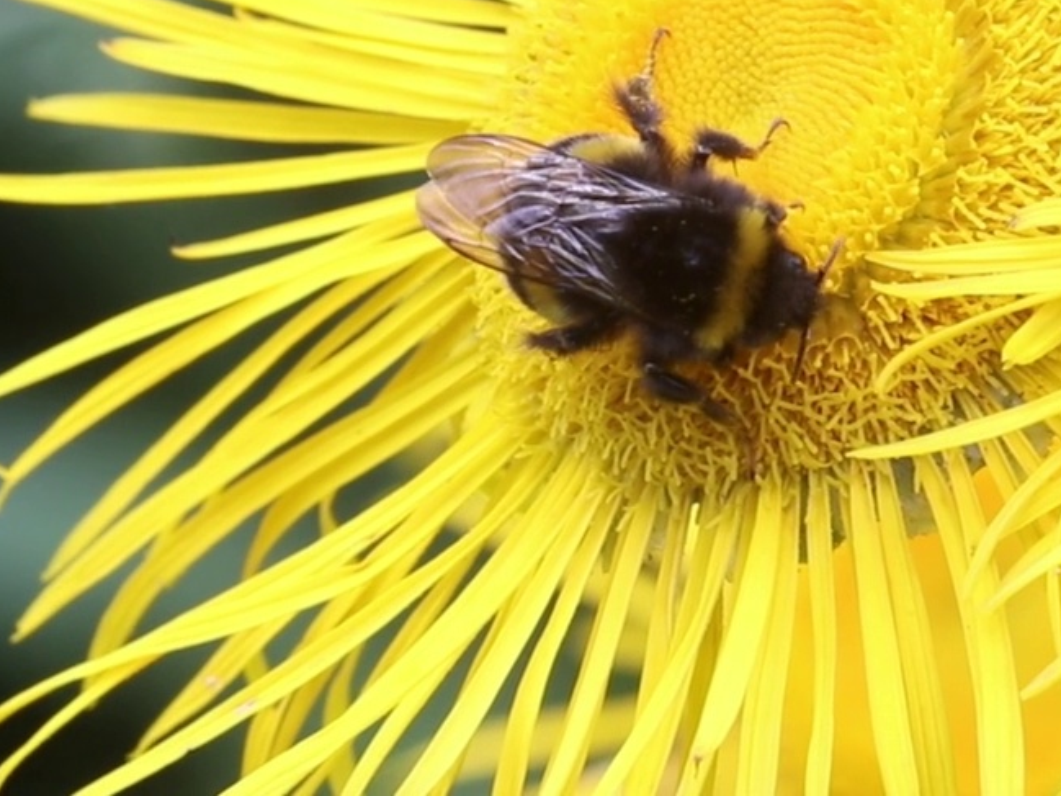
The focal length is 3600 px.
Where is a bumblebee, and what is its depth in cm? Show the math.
Location: (628, 239)
Endpoints: (427, 164), (816, 311)
Size in the image = √((816 − 427)² + (311 − 164)²) = 416 px
Physical size ≈ 1.8 cm
Distance from the camera = focal length × physical size ÷ size in the image = 3600 × 1.8 ÷ 416 = 15.6 cm
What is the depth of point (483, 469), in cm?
16.6
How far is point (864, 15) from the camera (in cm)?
15.8
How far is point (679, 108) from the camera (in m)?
0.163
